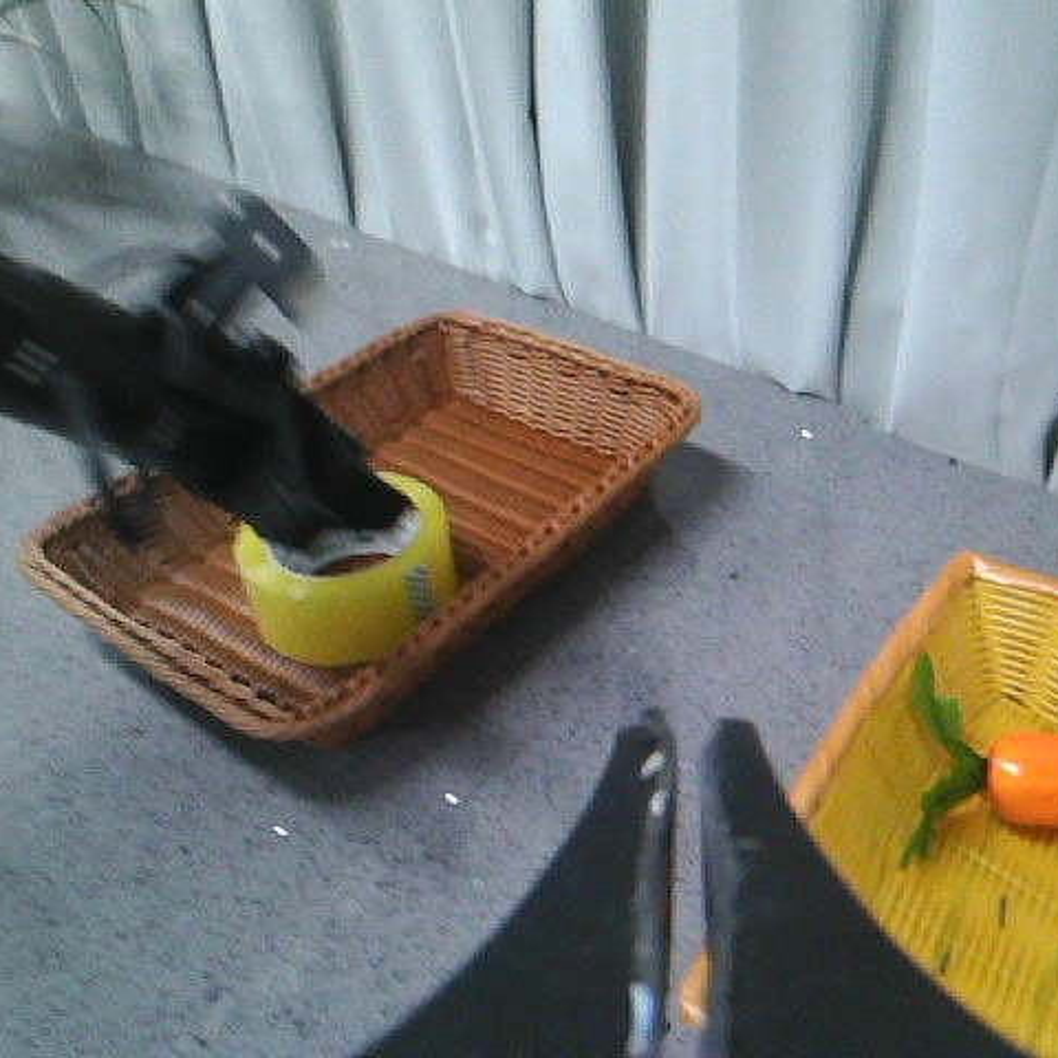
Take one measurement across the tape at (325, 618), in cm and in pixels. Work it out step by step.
True span ≈ 10.4 cm
Edges: (255, 612), (449, 540)
Span in the image = √((449 - 255)² + (612 - 540)²) = 207 px
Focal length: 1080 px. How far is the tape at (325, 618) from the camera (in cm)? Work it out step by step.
Depth = focal length × true span / span in the image = 1080 × 10.4 / 207 = 54.3 cm
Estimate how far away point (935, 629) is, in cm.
52.0
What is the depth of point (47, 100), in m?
1.279
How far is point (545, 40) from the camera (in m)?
0.755
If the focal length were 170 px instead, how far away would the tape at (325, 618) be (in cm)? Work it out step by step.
Depth = focal length × true span / span in the image = 170 × 10.4 / 207 = 8.5 cm
